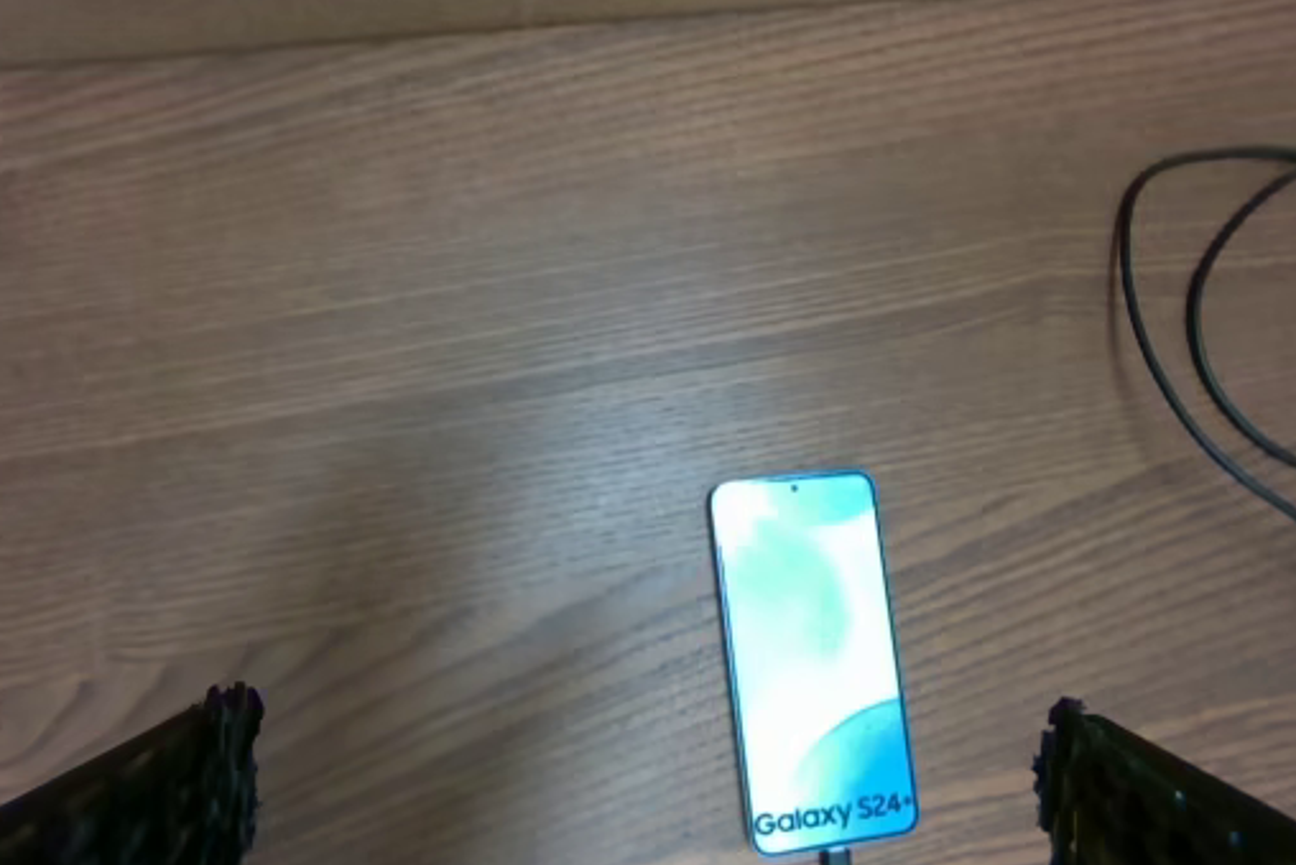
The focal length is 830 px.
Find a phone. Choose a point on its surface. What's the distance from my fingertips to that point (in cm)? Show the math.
Where the fingertips would meet: pixel (649, 749), depth ≈ 9.5 cm
Phone: pixel (822, 736), depth ≈ 35.3 cm
Forward = object depth - fingertip depth = 35.3 - 9.5 = 25.8 cm
Right of the fingertips ≈ 7.1 cm
Down from the fingertips ≈ 8.6 cm
Straight-line distance = √(forward² + right² + down²) = √(25.8² + 7.1² + 8.6²) = 28.1 cm
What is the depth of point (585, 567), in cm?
35.5
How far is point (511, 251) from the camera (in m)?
0.369
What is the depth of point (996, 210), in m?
0.410
